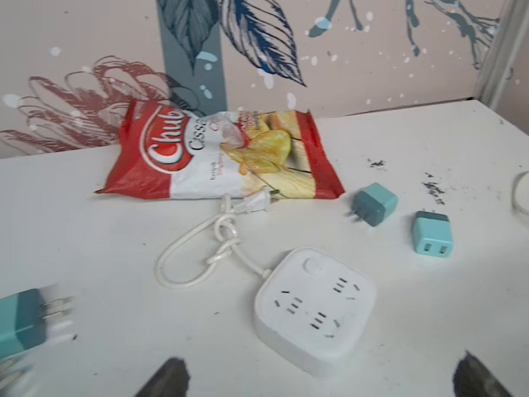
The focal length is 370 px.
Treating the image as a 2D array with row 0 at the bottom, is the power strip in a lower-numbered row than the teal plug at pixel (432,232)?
Yes.
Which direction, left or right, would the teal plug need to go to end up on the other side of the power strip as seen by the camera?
Left.
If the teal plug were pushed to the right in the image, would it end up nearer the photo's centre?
No.
